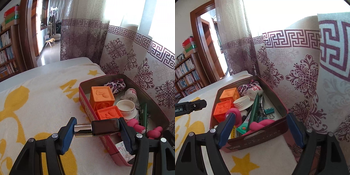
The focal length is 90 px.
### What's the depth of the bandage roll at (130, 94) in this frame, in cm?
Around 22.2 centimetres.

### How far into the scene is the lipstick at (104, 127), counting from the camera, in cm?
Depth: 9.1 centimetres.

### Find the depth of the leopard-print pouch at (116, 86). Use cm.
27.0 centimetres.

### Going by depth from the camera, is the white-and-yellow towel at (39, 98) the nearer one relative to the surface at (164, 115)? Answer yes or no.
no

